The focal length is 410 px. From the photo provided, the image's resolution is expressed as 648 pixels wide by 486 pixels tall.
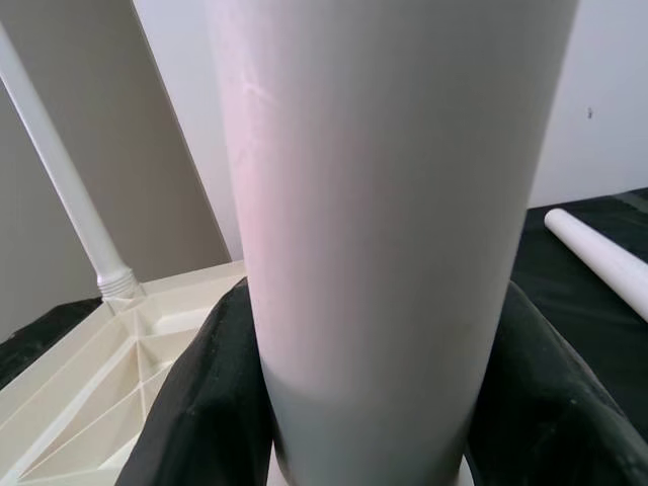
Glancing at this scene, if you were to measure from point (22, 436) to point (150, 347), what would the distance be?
0.135 m

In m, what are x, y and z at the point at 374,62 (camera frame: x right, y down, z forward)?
(0.005, -0.019, 0.044)

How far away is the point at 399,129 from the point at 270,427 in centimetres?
5.1

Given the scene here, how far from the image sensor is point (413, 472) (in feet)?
0.203

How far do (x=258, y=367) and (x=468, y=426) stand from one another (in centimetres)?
3.4

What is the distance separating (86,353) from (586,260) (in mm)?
546

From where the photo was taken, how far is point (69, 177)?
0.505m

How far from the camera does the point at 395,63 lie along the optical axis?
0.044m

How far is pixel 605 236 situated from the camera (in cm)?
42.9

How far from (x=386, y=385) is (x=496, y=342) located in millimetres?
21

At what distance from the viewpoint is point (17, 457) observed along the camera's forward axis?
0.319m

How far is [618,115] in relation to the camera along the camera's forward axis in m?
0.426

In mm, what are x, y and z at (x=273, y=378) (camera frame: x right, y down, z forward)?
(-7, 21, 61)

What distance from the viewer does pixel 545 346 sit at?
6.0 centimetres

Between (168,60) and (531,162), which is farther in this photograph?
(168,60)

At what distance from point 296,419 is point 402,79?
49 millimetres

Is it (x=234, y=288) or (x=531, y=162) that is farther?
(x=234, y=288)

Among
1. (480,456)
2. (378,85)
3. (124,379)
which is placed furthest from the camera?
(124,379)

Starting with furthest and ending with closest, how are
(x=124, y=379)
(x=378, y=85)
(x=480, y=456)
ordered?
1. (x=124, y=379)
2. (x=480, y=456)
3. (x=378, y=85)

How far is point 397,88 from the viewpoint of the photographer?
0.045 m

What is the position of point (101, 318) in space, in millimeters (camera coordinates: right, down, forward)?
(-279, 99, 511)

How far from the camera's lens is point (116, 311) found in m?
0.522

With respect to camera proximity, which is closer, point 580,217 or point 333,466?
point 333,466
